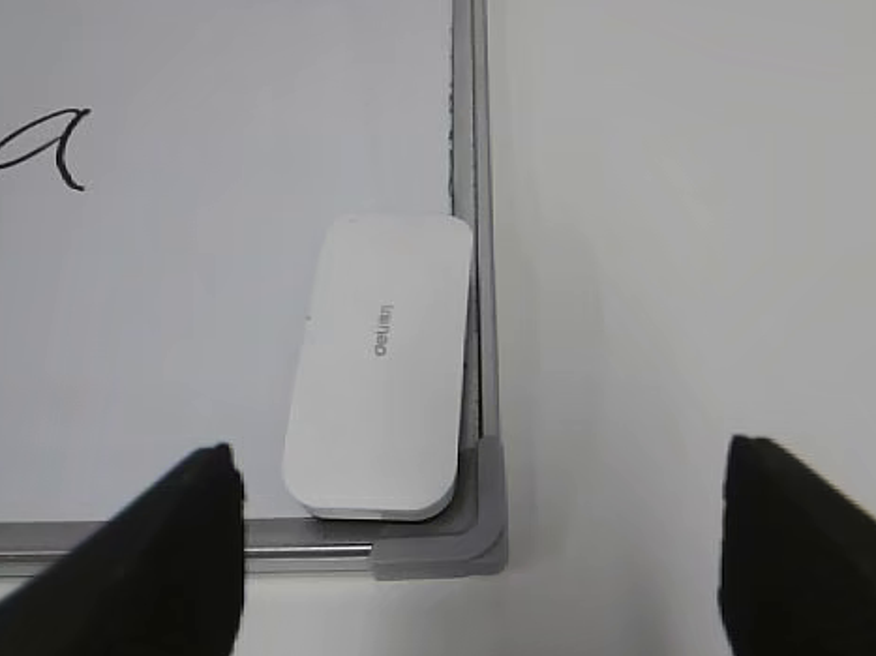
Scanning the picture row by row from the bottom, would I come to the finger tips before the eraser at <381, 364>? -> Yes.
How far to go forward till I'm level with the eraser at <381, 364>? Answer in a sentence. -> Looking down the gripper's axis, the fingertips are behind the eraser at <381, 364> by 200 millimeters.
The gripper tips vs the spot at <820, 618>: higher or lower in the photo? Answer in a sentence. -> In the photo, the gripper tips appear higher than the spot at <820, 618>.
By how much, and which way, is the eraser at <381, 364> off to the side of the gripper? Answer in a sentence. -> The side-to-side move that centers the gripper on the eraser at <381, 364> is 32 millimeters to the left.
